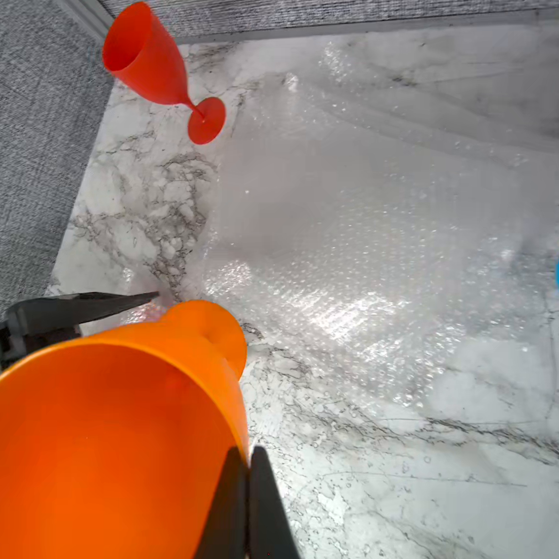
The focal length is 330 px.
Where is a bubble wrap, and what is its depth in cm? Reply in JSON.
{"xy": [377, 223], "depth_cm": 38.3}
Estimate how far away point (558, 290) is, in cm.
29.6
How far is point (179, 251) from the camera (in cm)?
52.5
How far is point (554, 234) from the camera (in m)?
0.30
